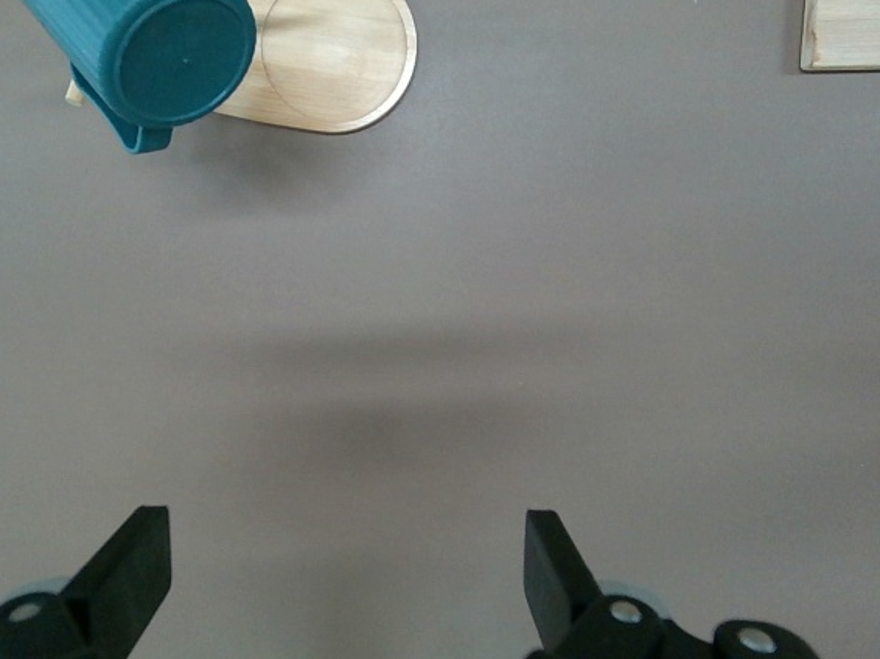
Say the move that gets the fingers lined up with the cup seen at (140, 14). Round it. 3in to the left, then 6in up.
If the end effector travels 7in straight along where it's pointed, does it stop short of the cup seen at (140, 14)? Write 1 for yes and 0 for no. 0
